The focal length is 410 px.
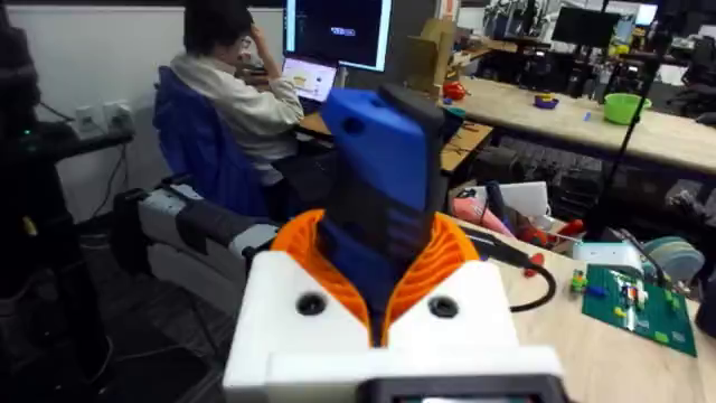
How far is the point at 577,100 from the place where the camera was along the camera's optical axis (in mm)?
2722

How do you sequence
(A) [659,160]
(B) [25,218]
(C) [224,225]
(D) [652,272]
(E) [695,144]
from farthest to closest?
(E) [695,144] > (A) [659,160] > (B) [25,218] > (D) [652,272] > (C) [224,225]

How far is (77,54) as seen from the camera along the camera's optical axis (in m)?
1.84

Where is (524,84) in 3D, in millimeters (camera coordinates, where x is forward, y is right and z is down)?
(2908, 1145, -789)

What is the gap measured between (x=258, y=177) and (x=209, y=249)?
50.25 inches

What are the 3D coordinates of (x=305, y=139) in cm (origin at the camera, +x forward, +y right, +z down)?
(177.3, -24.7, -24.3)

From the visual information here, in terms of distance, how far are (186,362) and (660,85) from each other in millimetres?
5813

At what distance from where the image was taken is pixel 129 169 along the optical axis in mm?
2234

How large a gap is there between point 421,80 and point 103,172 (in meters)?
1.81

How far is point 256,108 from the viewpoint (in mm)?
1523

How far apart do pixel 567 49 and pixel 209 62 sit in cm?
488.9

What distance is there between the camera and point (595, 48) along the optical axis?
4.99 meters

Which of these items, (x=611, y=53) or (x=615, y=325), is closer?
(x=615, y=325)

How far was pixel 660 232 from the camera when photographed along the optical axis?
2.12 meters

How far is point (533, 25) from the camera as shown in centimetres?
428.2

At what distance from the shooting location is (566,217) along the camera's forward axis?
96.60 inches

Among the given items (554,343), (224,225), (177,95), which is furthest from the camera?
(177,95)

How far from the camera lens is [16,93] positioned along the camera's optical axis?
0.93 meters

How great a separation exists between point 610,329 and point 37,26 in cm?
222.8

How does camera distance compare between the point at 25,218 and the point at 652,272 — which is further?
the point at 25,218

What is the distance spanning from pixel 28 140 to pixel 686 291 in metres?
1.63

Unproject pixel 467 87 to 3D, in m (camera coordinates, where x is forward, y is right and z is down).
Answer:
(2.742, 0.697, -0.721)
